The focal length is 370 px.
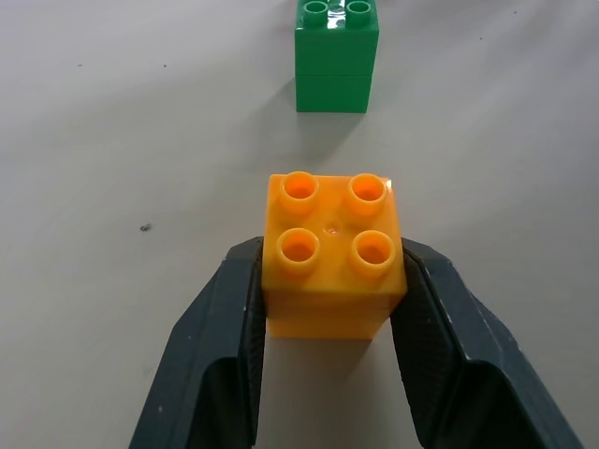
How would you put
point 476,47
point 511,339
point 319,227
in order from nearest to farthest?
point 511,339, point 319,227, point 476,47

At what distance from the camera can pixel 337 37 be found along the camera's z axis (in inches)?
5.67

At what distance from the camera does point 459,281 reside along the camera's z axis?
73 mm

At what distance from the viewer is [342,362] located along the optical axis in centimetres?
9.8

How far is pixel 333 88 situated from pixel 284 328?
0.359ft

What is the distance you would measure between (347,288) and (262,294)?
0.062 feet

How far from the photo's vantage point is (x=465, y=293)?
0.070 meters

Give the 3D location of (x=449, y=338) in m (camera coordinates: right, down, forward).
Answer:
(0.026, 0.019, 0.063)

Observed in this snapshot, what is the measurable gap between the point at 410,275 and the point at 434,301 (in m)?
0.011

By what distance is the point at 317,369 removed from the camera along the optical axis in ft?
0.318

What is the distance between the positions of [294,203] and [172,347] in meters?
0.041

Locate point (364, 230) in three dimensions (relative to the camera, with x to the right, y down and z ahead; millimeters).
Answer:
(15, 1, 87)

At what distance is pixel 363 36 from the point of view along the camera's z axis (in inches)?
5.61

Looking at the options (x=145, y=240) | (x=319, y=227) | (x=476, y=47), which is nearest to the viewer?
(x=319, y=227)

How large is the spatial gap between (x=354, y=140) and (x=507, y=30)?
121 millimetres

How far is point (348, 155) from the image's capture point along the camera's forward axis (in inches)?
6.12

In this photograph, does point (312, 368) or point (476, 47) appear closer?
point (312, 368)

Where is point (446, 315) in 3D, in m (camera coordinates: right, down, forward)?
(0.026, 0.016, 0.065)

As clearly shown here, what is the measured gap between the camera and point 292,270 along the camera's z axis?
77 millimetres

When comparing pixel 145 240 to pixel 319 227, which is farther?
pixel 145 240

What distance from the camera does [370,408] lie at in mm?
90

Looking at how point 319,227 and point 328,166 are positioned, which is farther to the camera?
point 328,166
